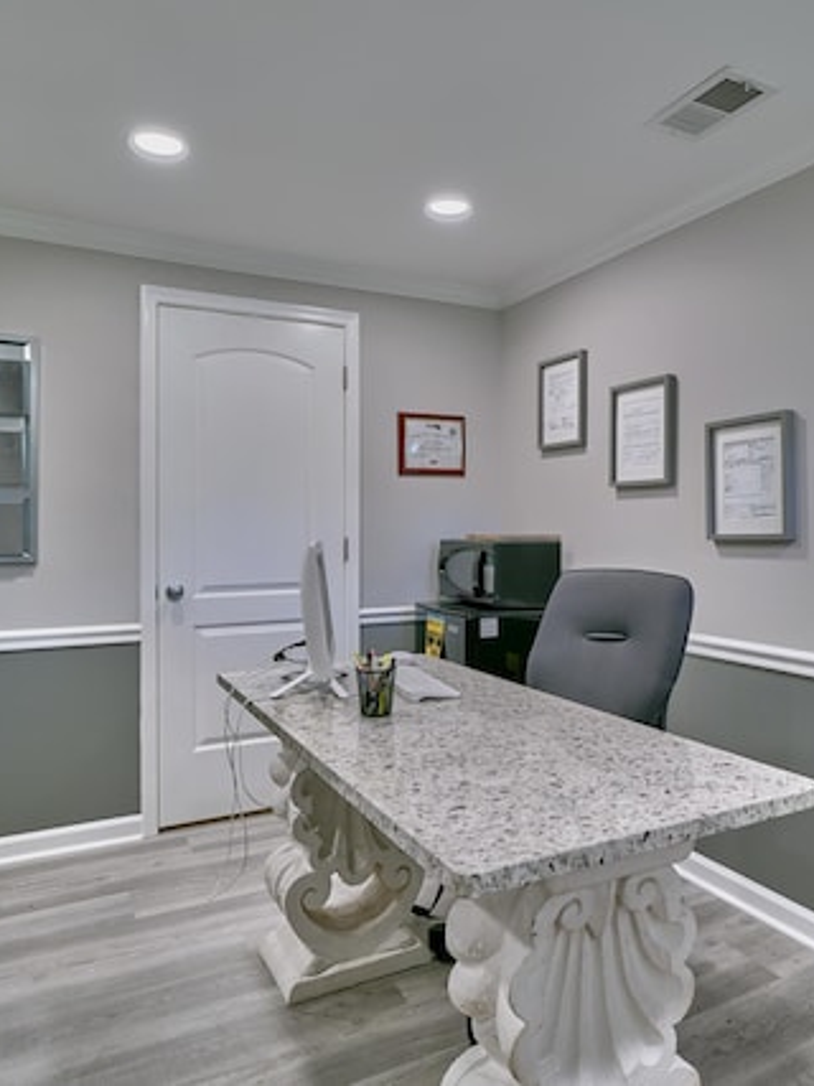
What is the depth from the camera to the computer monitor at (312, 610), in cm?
179.7
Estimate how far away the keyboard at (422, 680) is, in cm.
182.3
